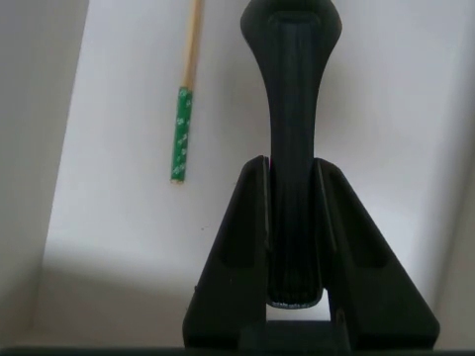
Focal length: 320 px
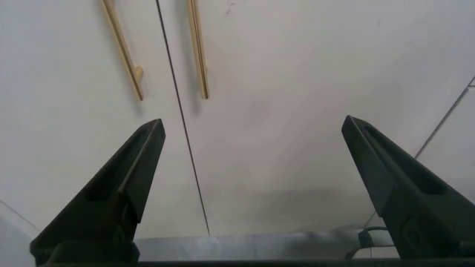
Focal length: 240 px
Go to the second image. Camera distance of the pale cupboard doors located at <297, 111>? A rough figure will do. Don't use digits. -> thirty-five centimetres
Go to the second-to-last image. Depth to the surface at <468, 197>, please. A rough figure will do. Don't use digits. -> twenty-three centimetres
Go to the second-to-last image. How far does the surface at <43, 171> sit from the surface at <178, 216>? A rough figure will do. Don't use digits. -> eleven centimetres
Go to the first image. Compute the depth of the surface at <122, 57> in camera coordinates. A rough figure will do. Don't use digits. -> twenty-eight centimetres
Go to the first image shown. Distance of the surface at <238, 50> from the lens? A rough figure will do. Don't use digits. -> twenty-six centimetres
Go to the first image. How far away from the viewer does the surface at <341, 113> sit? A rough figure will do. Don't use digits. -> twenty-seven centimetres
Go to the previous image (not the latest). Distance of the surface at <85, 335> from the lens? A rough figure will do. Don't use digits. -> thirty-two centimetres
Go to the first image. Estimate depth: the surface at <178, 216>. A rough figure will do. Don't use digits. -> twenty-nine centimetres
